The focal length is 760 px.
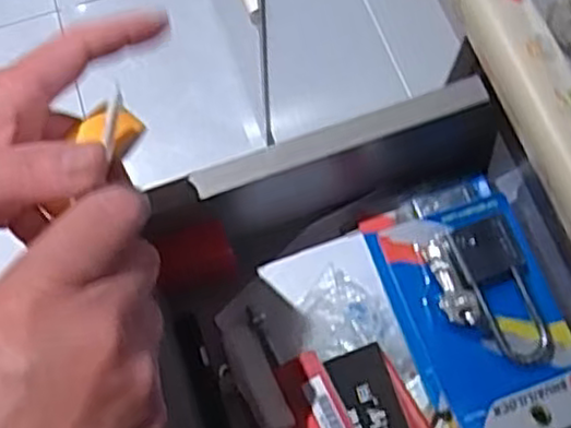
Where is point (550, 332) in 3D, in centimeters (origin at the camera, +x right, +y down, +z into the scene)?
(15.4, 6.8, 45.1)

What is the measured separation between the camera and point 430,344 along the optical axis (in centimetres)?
44.7

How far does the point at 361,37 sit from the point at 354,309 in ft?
2.19

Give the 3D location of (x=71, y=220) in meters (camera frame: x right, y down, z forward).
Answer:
(-0.070, 0.002, 0.245)

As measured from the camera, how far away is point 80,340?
231mm

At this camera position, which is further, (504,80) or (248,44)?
(248,44)

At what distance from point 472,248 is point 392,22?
657mm

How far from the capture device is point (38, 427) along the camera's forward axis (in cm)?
22.1

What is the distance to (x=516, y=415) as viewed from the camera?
1.398ft

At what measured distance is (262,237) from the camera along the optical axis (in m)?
0.50

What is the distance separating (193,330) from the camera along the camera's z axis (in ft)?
1.61

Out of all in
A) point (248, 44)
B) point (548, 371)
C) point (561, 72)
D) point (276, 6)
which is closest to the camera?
point (561, 72)

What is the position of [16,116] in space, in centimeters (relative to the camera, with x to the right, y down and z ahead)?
(-10.4, -3.8, 28.8)

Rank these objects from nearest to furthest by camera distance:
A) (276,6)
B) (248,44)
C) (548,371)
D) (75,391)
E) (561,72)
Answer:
(75,391)
(561,72)
(548,371)
(276,6)
(248,44)

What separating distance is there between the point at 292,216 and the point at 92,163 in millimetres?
258

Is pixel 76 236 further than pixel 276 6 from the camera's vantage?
No

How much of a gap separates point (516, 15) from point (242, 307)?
0.23m

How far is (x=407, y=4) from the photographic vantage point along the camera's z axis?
3.303ft

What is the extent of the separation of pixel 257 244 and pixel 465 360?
147mm

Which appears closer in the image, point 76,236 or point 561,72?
point 76,236

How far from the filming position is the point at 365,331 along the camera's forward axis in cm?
47.4

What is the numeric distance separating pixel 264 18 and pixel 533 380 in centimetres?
74.8

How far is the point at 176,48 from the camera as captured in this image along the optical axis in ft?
5.17
